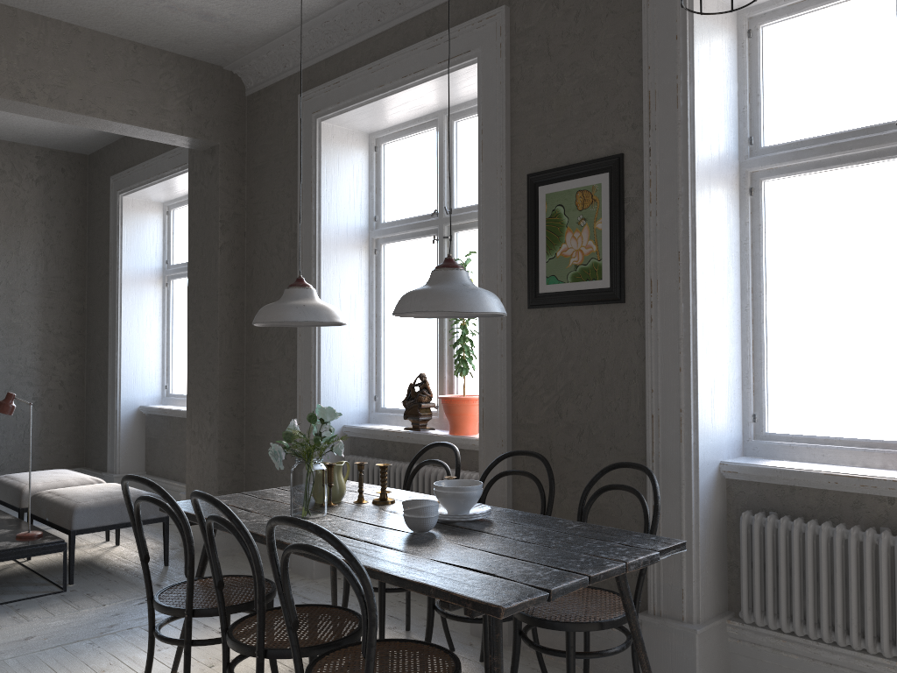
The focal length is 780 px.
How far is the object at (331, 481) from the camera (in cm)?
310.1
